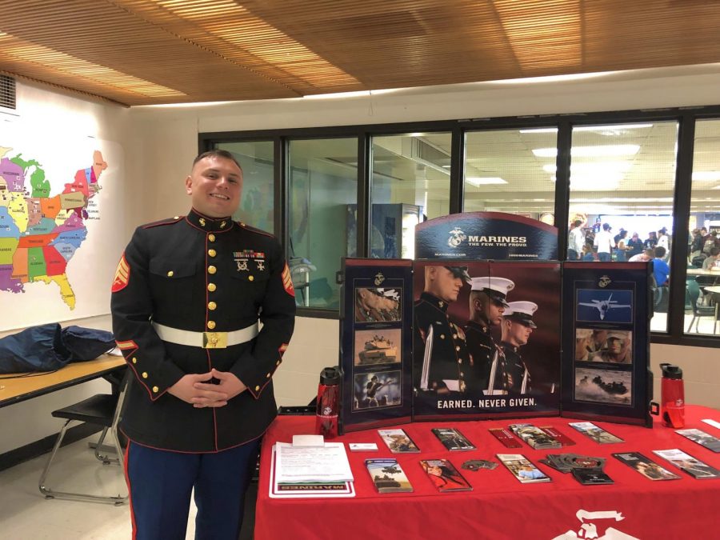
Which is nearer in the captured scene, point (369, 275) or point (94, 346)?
point (369, 275)

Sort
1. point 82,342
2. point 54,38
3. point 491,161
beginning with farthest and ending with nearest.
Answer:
point 491,161 → point 82,342 → point 54,38

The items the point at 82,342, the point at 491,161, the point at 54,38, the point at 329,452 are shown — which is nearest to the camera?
the point at 329,452

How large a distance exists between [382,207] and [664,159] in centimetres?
215

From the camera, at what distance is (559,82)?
11.7 ft

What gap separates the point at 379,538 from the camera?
140 cm

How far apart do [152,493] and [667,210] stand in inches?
143

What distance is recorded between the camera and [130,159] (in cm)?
457

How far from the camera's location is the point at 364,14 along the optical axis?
2.44m

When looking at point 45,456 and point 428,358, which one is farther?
point 45,456

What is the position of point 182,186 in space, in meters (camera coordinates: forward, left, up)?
(4.66, 1.61, 0.75)

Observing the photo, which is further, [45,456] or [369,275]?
[45,456]

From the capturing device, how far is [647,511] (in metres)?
1.46

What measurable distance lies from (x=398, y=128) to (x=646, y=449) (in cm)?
296

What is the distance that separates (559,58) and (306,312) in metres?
2.67

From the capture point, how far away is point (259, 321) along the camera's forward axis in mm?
2188

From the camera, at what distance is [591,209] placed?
3.83m

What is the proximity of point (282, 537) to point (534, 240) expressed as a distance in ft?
4.97

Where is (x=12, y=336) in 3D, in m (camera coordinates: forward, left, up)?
(3.25, 2.19, -0.42)

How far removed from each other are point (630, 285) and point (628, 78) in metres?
2.13

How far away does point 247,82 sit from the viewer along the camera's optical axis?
11.9ft

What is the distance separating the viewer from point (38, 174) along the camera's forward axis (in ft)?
11.9

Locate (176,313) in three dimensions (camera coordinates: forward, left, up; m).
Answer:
(1.78, 0.63, -0.15)
